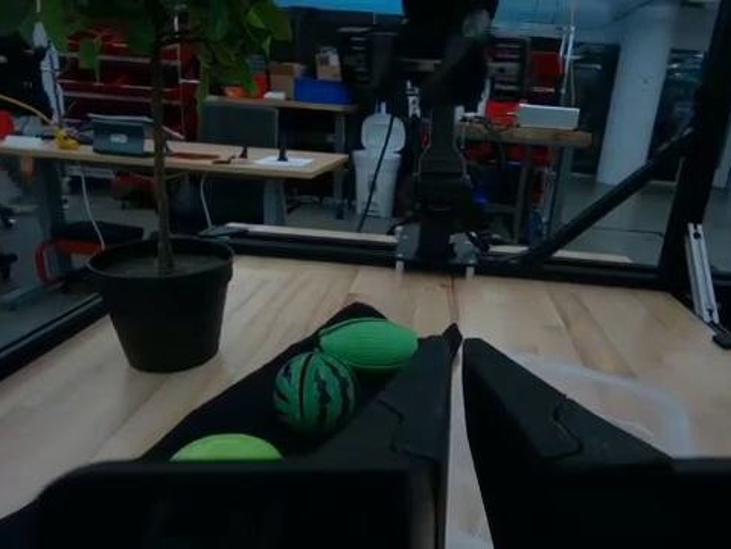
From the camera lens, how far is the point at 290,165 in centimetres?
249.9

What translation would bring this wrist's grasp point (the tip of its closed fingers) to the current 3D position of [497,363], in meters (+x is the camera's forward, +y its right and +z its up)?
(-0.020, 0.003, 0.004)

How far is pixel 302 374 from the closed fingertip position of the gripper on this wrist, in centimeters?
26.7

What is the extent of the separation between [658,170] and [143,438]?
72.1 cm

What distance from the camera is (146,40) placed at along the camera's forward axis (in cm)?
34.4

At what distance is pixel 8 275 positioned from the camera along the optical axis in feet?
10.140

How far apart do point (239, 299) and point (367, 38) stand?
34.4 centimetres

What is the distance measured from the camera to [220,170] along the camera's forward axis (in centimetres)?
233.4

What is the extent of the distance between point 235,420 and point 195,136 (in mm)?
3458

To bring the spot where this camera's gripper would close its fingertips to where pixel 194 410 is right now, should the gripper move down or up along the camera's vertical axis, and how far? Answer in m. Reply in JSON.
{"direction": "down", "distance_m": 0.091}

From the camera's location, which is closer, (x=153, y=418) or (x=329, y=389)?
(x=329, y=389)

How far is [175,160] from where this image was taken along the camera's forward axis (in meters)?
2.425

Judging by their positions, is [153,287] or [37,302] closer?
[153,287]

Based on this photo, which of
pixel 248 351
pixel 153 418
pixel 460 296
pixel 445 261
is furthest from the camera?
pixel 445 261

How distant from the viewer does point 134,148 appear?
94.07 inches

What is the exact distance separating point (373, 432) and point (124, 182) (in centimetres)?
411.6

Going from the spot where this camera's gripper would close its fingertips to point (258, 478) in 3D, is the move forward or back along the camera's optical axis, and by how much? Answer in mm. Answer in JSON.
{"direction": "back", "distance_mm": 72}

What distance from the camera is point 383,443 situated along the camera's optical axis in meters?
0.062

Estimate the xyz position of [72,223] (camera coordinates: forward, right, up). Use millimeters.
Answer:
(3143, -1759, 307)

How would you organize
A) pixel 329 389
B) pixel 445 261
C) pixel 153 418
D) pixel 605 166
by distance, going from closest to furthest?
pixel 329 389, pixel 153 418, pixel 445 261, pixel 605 166

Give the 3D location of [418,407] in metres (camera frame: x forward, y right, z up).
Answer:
(0.071, 0.008, -0.019)

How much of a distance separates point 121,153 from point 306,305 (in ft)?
7.088

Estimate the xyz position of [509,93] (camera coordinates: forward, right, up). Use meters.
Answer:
(0.452, 0.135, 0.169)

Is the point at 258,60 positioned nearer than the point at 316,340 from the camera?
Yes

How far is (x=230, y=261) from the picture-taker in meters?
0.480

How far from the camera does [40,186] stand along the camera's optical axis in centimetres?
298.4

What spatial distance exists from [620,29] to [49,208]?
5.123 m
